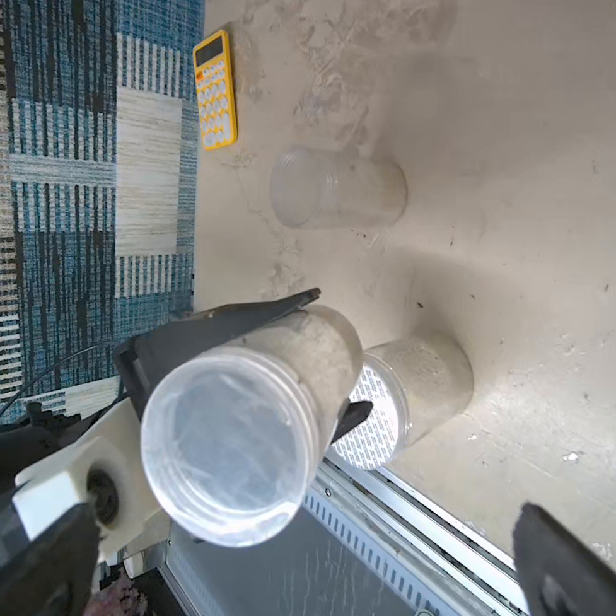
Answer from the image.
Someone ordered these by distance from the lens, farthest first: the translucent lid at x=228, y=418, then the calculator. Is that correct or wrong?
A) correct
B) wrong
B) wrong
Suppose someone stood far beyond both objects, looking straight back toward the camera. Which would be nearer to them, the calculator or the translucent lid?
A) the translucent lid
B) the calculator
B) the calculator
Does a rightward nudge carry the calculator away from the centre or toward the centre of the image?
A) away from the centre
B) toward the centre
B) toward the centre
